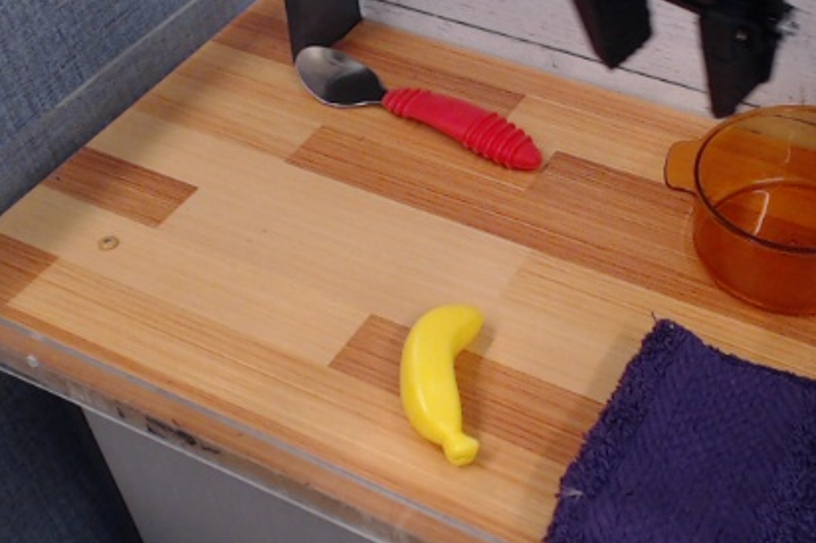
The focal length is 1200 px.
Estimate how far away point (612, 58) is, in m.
0.459
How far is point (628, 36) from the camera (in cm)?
46.0
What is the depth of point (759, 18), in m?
0.389
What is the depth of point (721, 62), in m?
0.403
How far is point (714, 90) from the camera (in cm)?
41.9
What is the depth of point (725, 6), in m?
0.390
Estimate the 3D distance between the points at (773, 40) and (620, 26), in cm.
7.9
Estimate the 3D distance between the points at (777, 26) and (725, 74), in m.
0.027
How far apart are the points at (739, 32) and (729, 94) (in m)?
0.028
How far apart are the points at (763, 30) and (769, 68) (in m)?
0.037
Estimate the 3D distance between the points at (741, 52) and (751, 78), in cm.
3.2
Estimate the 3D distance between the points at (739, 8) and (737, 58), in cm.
1.8
